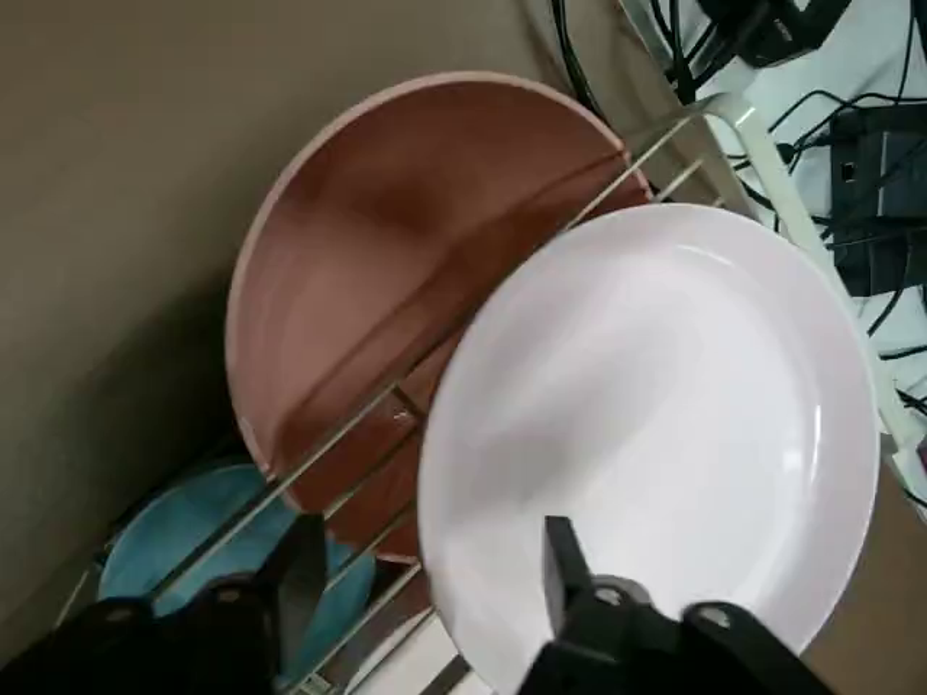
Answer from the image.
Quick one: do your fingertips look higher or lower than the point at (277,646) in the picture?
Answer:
higher
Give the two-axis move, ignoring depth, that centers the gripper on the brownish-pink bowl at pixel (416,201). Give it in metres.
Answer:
0.020 left, then 0.113 up
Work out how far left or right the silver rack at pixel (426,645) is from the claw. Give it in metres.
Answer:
0.021 left
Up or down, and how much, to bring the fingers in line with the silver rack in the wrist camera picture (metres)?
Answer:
0.163 down
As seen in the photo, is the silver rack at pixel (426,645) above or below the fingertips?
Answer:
below
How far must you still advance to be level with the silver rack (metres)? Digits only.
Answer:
0.188
